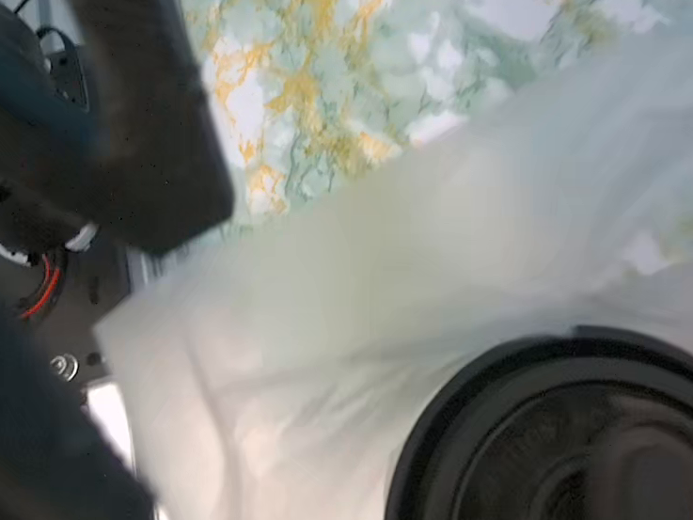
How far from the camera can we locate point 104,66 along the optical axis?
0.241 feet

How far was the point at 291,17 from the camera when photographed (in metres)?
0.394

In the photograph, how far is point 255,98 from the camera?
0.378 meters

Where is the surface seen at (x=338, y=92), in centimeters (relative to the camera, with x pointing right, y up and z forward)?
(-0.3, 9.3, 37.2)

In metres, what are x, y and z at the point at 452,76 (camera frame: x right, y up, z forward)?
(0.063, 0.100, 0.367)

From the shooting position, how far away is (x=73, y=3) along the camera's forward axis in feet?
0.229

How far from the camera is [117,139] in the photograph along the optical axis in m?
0.079

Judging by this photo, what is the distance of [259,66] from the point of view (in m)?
0.385

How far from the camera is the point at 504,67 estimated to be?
0.365 metres

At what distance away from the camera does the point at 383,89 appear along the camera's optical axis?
36.9 cm

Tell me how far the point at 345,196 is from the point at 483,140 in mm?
77

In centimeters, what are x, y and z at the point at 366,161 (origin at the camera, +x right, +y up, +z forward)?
(1.3, 5.2, 35.5)

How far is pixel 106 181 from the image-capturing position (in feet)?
0.270
